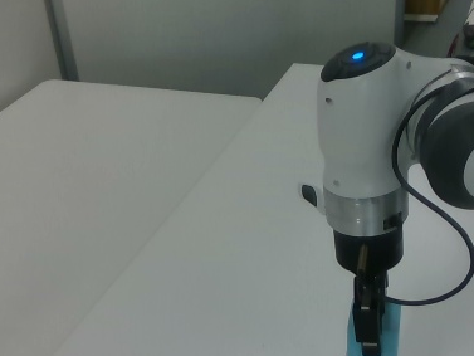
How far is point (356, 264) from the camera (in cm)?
82.0
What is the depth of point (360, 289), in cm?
83.5
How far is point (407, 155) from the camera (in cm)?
76.5
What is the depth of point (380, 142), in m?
0.722
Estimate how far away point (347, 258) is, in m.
0.822
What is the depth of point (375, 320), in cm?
82.2
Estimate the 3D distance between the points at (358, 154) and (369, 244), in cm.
11.4
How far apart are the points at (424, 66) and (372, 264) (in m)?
0.211
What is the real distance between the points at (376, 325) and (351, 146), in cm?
20.8
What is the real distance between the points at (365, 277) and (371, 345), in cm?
9.6
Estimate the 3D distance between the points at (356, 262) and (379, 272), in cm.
2.7
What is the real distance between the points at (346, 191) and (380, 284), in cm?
13.9
